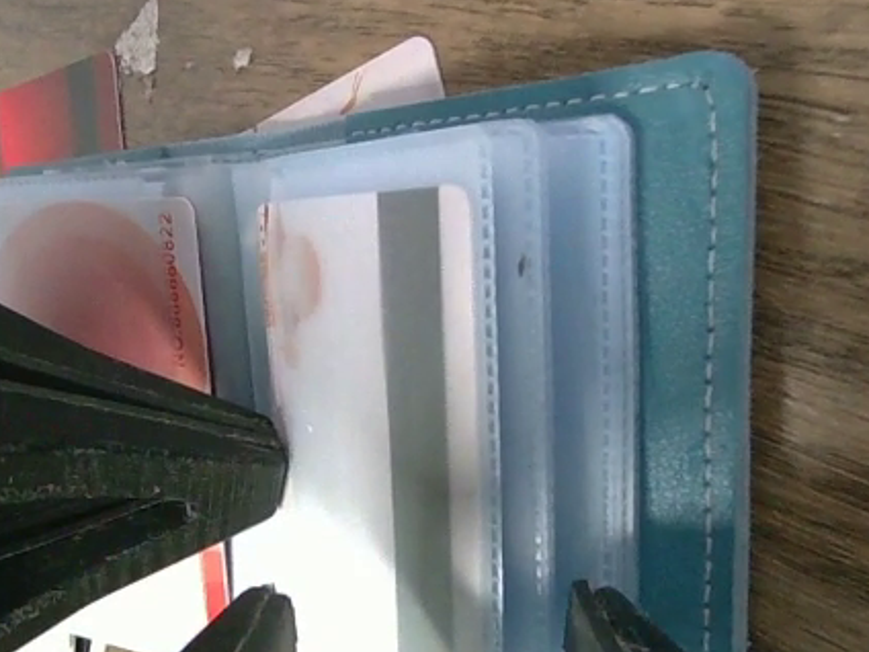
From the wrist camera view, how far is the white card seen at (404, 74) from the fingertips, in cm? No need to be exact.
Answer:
Something like 8cm.
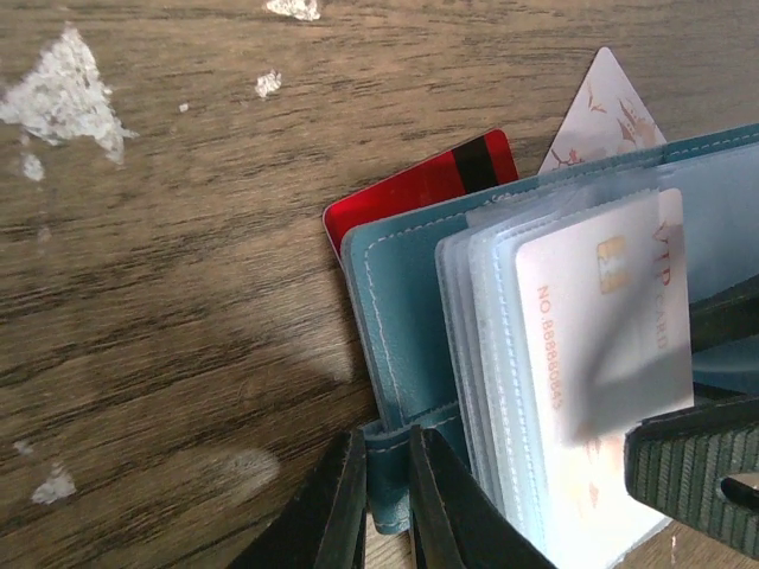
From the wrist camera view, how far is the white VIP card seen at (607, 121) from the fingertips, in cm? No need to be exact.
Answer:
Something like 11cm.
